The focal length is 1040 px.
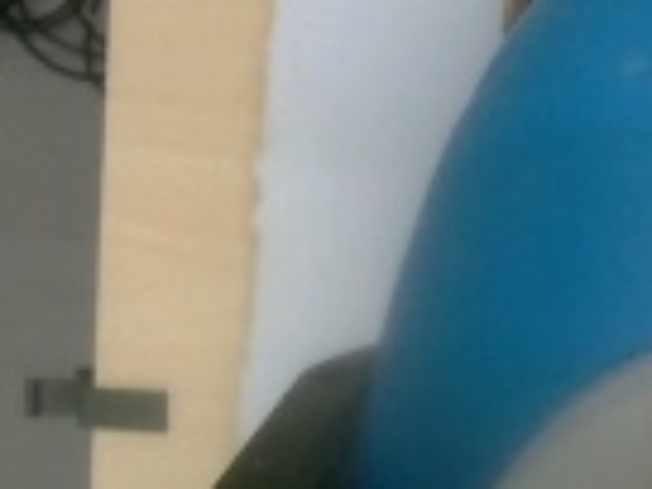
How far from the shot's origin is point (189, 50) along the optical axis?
541mm

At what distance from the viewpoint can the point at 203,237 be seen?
53.8 centimetres

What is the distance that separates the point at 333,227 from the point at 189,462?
139mm

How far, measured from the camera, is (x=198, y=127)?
53.9cm

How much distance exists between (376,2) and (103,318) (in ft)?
0.668

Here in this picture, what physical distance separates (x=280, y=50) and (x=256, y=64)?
1.7 cm

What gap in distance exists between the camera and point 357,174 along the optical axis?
50.9 centimetres

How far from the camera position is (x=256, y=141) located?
1.739 ft

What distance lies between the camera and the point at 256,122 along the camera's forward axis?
53.1 centimetres

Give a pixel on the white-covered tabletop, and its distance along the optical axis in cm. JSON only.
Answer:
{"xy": [189, 136], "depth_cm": 54.0}

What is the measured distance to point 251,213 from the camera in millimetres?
530

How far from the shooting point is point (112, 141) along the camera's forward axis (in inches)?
21.63

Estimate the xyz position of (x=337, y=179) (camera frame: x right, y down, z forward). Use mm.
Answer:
(8, -30, 511)

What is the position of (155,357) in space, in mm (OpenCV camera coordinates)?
(-80, 57, 543)
